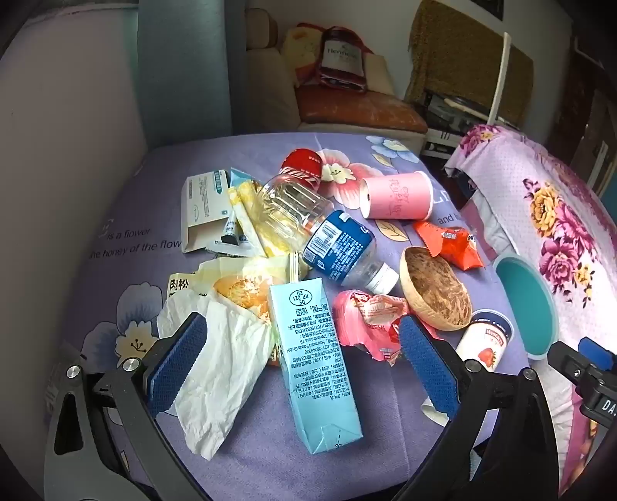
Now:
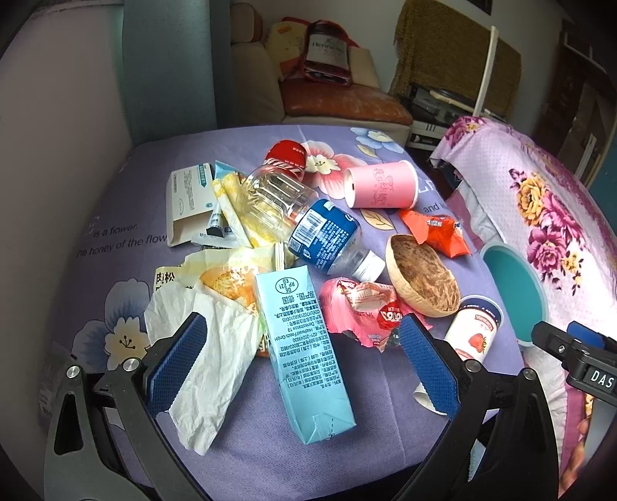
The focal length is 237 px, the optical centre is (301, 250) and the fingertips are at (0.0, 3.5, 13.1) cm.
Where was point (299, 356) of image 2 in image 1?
[310, 367]
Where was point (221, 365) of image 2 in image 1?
[232, 373]
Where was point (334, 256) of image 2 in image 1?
[348, 268]
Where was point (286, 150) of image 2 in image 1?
[302, 159]
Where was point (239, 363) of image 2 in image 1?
[250, 372]
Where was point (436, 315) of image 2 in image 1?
[447, 329]
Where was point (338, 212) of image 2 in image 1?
[353, 224]
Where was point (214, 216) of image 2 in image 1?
[229, 224]
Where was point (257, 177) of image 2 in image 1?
[273, 186]
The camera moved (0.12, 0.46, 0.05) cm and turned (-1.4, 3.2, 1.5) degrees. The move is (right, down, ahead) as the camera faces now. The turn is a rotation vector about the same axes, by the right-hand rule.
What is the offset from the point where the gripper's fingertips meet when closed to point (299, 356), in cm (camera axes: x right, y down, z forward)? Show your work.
Match in image 1: (310, 367)
Lens distortion: small
With the camera's turn undone = (310, 367) rotated by (1.4, -3.2, -1.5) degrees = (300, 360)
Shift in y = 360 − 356 = 4 px, too small to triangulate
Estimated depth ≈ 13.9 cm
Right of the camera ≈ -0.1 cm
Down from the camera ≈ 6.7 cm
Offset = (right, down, depth) − fingertips = (-0.1, 6.7, 13.9) − (0.0, 3.5, 13.1) = (-0.1, 3.2, 0.8) cm
Between the fingers? no
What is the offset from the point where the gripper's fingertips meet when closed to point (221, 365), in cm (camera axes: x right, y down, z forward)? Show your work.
Match in image 1: (232, 373)
Lens distortion: too large to triangulate
Estimated depth ≈ 15.6 cm
Right of the camera ≈ -6.0 cm
Down from the camera ≈ 8.6 cm
Offset = (right, down, depth) − fingertips = (-6.0, 8.6, 15.6) − (0.0, 3.5, 13.1) = (-6.0, 5.1, 2.5) cm
Between the fingers? no
